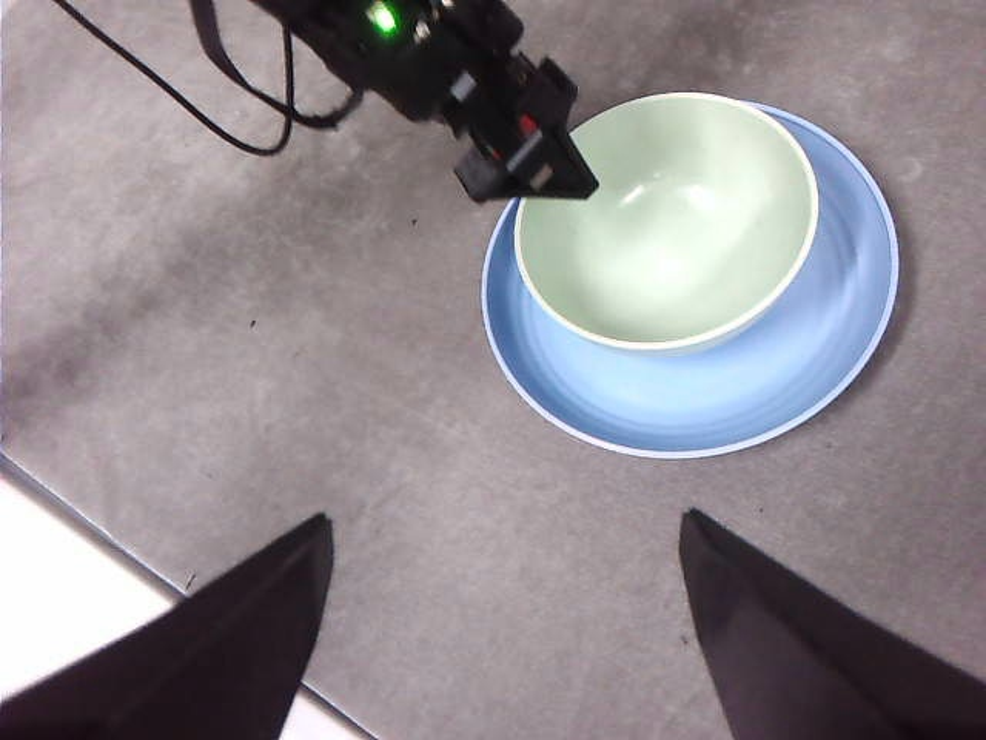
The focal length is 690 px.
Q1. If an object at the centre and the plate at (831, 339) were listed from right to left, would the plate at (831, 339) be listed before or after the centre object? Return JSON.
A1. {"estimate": "before"}

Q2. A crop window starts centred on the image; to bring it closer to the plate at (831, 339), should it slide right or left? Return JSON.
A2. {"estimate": "right"}

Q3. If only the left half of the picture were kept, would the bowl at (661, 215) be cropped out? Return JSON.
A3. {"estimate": "yes"}

